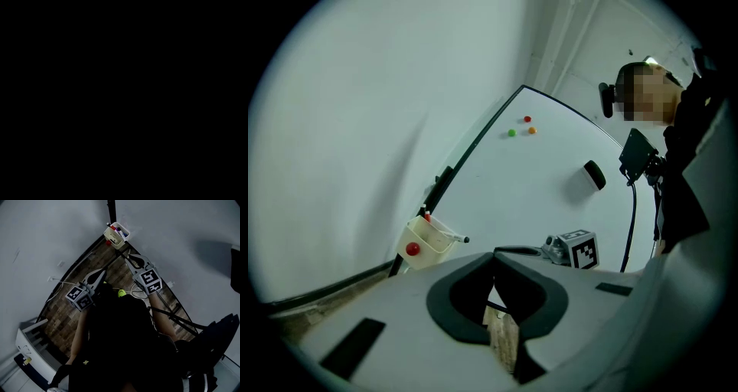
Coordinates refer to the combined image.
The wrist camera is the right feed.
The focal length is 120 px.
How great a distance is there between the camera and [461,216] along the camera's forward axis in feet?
1.087

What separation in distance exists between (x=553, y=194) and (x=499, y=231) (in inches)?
8.06

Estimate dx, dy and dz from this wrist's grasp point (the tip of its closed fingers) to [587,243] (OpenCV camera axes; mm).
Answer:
(152, 26, 42)

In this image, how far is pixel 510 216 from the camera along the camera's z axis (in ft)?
1.085

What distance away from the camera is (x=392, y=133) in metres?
0.392

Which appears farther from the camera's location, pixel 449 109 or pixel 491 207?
pixel 449 109

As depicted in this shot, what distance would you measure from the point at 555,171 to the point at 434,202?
39.9cm

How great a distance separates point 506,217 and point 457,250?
0.175 meters

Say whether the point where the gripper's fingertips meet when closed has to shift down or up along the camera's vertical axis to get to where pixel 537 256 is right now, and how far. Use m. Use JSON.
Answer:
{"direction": "down", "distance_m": 0.058}

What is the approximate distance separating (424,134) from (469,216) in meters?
0.592

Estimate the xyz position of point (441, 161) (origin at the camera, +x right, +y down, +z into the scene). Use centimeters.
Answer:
(-40.8, -27.8, 88.0)

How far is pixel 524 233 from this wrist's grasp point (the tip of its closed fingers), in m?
0.237

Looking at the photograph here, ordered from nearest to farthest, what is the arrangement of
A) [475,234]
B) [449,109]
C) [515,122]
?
[475,234]
[515,122]
[449,109]

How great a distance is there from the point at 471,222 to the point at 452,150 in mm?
815

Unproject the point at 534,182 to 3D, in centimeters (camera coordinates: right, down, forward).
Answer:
(13.5, -4.2, 34.6)

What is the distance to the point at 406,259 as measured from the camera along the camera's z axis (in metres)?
0.221

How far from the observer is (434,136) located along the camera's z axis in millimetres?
662

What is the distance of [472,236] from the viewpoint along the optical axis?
0.322m

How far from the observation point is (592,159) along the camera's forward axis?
358 mm

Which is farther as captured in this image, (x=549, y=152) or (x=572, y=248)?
(x=549, y=152)

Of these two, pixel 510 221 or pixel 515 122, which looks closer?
pixel 510 221

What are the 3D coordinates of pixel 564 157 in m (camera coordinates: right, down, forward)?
(0.259, -0.137, 0.360)

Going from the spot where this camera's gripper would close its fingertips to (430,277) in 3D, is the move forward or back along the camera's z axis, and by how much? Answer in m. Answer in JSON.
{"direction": "back", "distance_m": 0.051}

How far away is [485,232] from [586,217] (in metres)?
0.338

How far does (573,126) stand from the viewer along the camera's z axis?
38.3 centimetres

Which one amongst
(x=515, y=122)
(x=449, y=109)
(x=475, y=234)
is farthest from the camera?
(x=449, y=109)

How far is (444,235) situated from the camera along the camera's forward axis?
27.3cm
